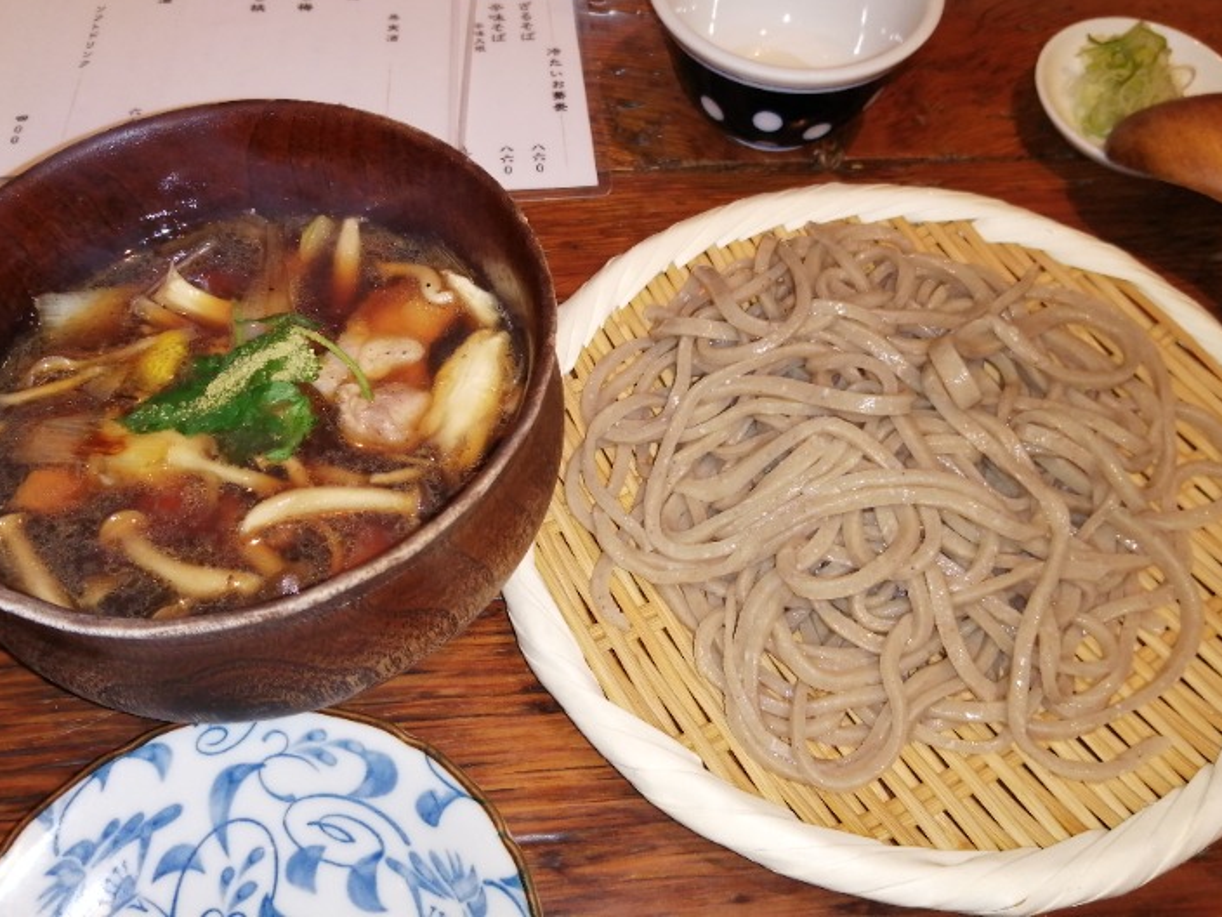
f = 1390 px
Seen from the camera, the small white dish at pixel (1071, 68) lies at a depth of forty-nine centimetres.
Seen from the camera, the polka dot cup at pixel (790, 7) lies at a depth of forty-nine centimetres.
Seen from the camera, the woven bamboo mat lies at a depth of thirty-four centimetres.
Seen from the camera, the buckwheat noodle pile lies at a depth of thirty-seven centimetres.
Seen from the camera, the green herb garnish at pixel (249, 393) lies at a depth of thirty-one centimetres.
